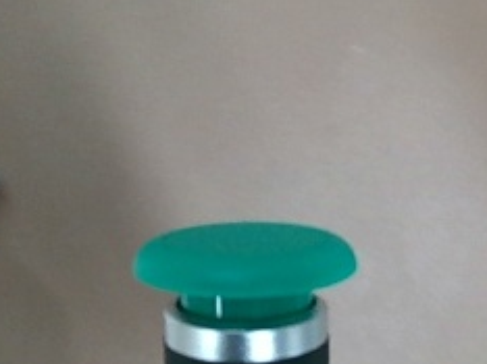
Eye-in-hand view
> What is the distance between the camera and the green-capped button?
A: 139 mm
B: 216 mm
A: 139 mm
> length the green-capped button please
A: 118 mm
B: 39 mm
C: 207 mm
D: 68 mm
B: 39 mm
